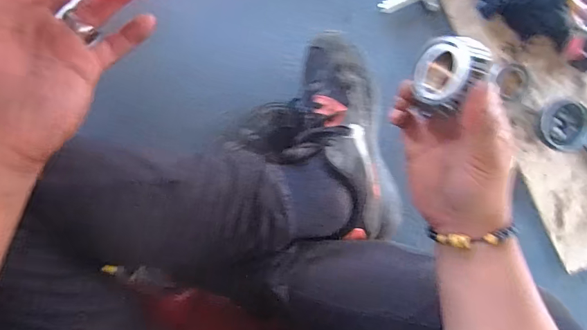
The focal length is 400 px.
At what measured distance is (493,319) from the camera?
1.000ft

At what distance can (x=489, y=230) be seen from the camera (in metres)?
0.30

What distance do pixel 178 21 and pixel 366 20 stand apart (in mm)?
265

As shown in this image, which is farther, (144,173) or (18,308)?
(144,173)

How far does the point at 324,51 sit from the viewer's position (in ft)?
1.67

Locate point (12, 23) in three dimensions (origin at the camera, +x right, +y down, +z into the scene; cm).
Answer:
(-15.0, -7.5, 22.4)

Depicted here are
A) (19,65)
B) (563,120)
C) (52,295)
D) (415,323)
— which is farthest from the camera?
(563,120)

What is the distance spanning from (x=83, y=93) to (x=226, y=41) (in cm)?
34.3

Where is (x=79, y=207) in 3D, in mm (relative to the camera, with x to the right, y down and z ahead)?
(-186, 37, 358)

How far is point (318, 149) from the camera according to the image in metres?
0.47

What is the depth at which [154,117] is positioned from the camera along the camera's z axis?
0.58 m

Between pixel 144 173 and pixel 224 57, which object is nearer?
pixel 144 173

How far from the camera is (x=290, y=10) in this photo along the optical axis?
584mm

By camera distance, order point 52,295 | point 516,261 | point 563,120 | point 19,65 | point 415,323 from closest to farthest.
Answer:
1. point 19,65
2. point 516,261
3. point 52,295
4. point 415,323
5. point 563,120

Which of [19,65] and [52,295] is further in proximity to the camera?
[52,295]

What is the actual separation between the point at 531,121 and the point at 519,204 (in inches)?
5.14

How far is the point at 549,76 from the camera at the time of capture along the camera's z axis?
593 millimetres

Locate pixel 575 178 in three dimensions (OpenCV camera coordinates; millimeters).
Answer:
(423, 21, 590)

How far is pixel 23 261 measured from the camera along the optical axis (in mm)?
330

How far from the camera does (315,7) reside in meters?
0.58

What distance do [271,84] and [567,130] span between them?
43.1 centimetres

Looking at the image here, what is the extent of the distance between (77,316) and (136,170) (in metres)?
0.14

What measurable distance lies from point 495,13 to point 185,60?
442mm
